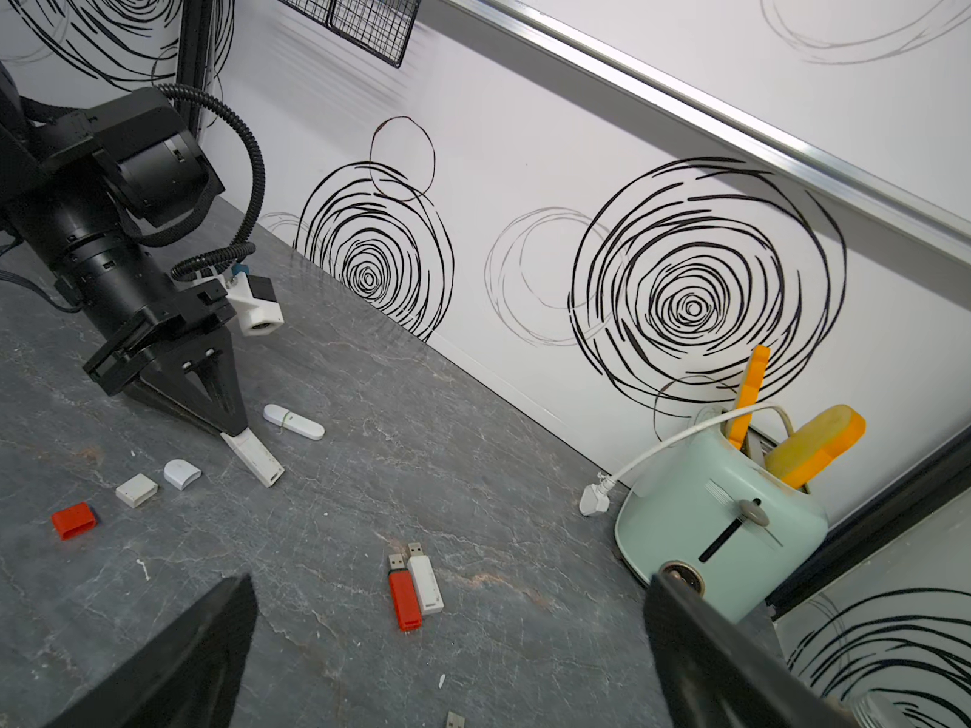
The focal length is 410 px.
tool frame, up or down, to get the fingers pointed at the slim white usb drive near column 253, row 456 down
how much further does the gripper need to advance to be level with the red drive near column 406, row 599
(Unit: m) ~0.137 m
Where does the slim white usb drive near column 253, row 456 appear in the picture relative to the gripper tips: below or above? above
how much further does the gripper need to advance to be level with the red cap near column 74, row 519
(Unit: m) ~0.121 m
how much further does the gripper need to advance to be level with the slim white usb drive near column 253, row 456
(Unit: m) ~0.205 m
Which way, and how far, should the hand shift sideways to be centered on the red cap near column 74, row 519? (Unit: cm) 23.6 cm left
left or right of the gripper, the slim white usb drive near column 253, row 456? left
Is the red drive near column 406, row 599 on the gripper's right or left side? left
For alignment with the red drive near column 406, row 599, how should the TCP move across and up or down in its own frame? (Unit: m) 0.036 m left, then 0.198 m down
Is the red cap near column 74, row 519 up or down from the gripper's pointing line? down
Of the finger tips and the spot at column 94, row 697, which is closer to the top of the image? the finger tips
